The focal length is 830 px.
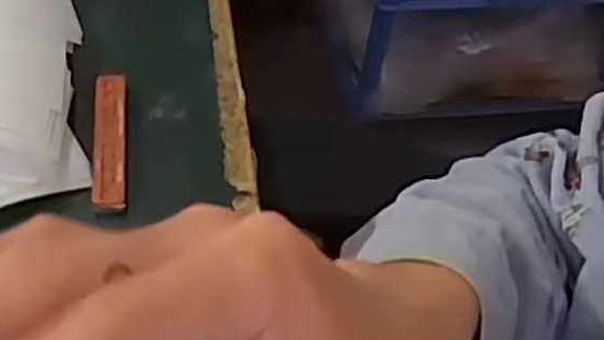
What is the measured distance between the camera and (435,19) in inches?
45.22

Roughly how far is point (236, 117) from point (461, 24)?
2.849ft

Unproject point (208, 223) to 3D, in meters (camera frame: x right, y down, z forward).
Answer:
(-0.022, 0.012, 0.192)

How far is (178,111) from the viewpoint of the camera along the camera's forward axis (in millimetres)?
343

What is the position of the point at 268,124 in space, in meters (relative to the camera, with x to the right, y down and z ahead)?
(-0.022, -0.029, 0.531)

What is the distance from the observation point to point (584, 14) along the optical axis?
1181 mm

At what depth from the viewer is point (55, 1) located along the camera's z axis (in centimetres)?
36.9

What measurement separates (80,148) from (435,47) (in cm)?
90.3

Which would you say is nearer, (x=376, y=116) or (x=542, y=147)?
(x=542, y=147)

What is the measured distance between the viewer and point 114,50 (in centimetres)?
35.8

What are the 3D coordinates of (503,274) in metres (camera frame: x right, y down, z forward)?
(0.071, 0.037, 0.309)

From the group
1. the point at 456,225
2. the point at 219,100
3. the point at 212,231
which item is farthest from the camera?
the point at 219,100

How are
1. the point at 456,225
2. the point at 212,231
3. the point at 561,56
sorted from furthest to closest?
1. the point at 561,56
2. the point at 456,225
3. the point at 212,231

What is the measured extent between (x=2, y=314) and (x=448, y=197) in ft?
0.714

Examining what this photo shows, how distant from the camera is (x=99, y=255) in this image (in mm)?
170

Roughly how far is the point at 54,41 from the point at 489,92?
3.331 ft

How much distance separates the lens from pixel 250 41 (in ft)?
4.824

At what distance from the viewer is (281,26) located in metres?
1.449

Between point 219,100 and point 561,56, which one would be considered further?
point 561,56

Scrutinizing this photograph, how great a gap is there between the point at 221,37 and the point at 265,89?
1.181 m

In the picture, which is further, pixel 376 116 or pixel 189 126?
pixel 376 116

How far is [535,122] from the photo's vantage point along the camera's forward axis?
54.72 inches

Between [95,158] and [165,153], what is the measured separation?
28 mm
